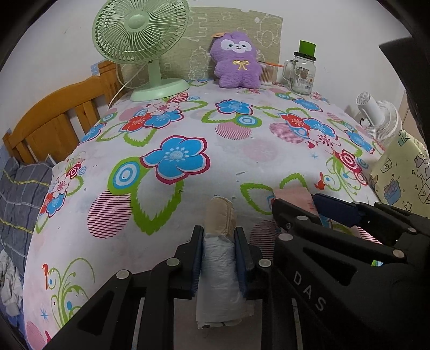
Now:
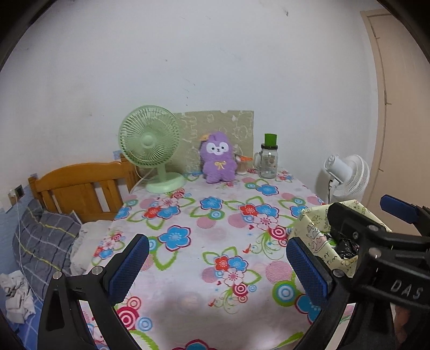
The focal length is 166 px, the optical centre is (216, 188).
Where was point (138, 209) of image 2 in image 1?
[116, 123]
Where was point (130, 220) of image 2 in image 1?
[100, 139]
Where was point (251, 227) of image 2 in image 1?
[311, 144]
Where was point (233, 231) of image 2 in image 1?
[286, 146]
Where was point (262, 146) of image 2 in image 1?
[297, 53]
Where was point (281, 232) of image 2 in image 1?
[351, 161]
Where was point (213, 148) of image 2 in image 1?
[230, 45]
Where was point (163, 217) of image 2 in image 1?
[154, 126]
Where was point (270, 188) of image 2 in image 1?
[310, 104]
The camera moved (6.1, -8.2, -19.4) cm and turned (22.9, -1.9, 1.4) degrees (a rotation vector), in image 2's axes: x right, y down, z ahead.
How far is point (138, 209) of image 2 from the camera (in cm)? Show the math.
In image 1: (116, 123)
Lens distortion: too large to triangulate
Depth by eye ≈ 51.0 cm
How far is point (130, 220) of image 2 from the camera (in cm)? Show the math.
In image 1: (100, 139)
Lens distortion: too large to triangulate
Depth by eye ≈ 45.5 cm
